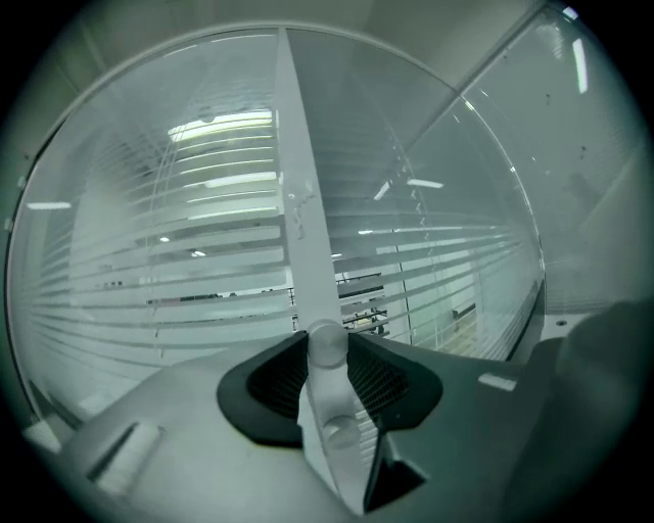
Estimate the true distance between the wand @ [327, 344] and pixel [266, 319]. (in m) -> 0.061 metres
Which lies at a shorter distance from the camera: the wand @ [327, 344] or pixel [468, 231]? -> The wand @ [327, 344]
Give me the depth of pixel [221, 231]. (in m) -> 0.128 metres
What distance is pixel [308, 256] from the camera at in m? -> 0.114 metres
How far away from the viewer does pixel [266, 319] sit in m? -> 0.127 metres
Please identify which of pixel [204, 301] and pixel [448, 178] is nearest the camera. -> Pixel [204, 301]
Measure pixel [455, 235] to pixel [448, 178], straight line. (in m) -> 0.129 metres
